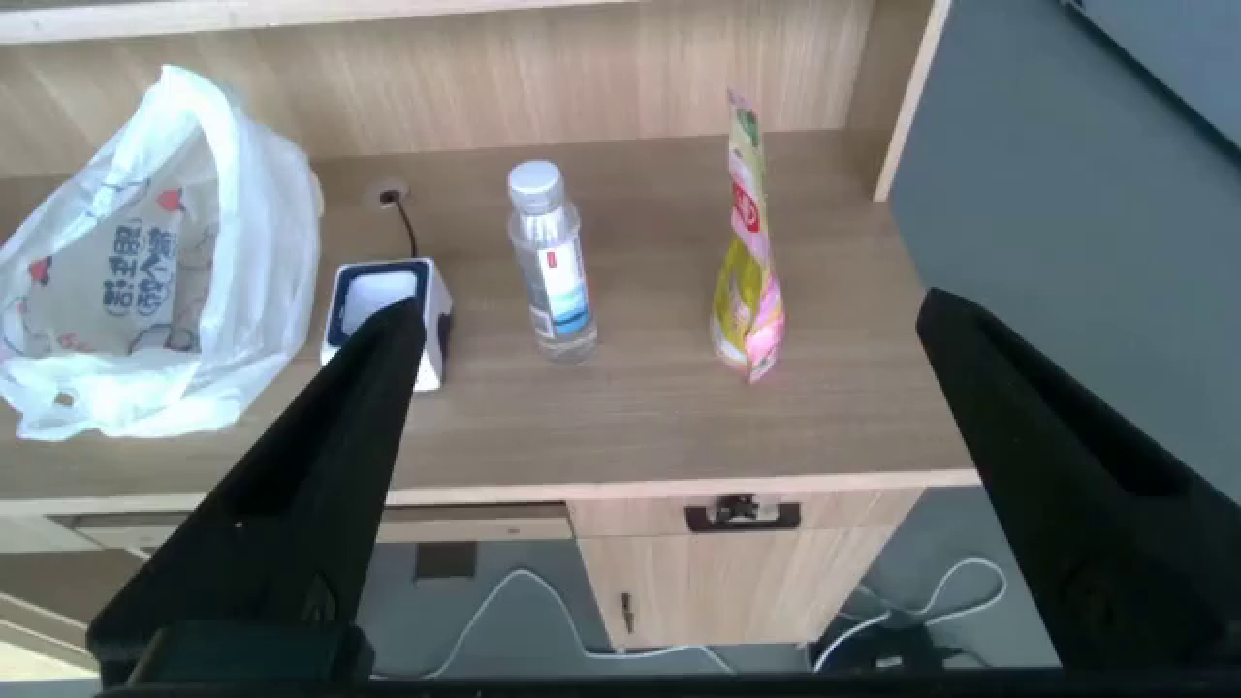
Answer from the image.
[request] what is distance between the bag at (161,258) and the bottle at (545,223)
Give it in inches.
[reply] about 18.8 in
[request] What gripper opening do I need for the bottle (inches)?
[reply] about 1.9 in
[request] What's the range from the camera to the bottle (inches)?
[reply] about 18.4 in
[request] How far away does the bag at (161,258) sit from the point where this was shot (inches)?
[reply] about 26.3 in
